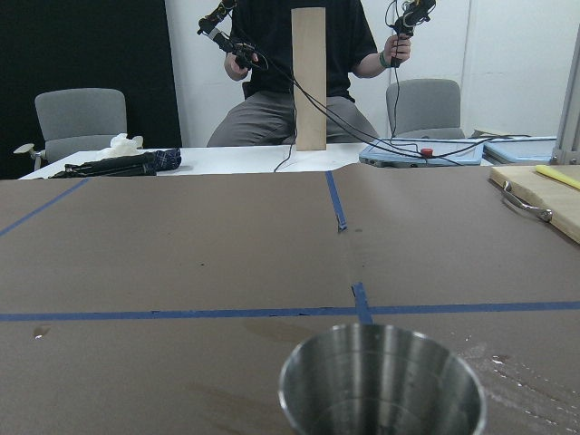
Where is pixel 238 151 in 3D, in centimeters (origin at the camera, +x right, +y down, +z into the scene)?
(-16.1, -21.2, 131.3)

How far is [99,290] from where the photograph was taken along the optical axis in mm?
372

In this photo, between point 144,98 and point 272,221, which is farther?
point 144,98

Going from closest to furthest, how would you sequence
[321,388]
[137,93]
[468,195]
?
1. [321,388]
2. [468,195]
3. [137,93]

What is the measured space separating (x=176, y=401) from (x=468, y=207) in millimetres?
417

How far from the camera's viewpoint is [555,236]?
0.440 meters

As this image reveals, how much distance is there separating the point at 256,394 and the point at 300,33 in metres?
1.113

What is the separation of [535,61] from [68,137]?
263.9 cm

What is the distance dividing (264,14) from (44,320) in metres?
1.453

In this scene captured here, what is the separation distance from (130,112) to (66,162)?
119.9 centimetres

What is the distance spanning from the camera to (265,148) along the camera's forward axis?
1339mm

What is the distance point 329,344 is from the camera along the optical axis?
16.3cm

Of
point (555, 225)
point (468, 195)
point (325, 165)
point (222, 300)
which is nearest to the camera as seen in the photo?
point (222, 300)

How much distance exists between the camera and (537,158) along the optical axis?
1.007m

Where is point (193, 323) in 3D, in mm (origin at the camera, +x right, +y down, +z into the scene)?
(-74, 79, 322)

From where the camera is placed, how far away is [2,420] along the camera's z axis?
24.1 centimetres

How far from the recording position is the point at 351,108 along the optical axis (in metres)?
1.534

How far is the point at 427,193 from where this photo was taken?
580 millimetres

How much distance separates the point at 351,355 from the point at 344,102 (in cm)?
147.3

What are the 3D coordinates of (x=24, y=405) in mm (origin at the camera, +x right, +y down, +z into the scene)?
(-160, 111, 251)

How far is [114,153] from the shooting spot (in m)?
1.196

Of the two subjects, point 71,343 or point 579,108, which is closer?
point 71,343

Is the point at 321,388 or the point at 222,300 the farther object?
the point at 222,300
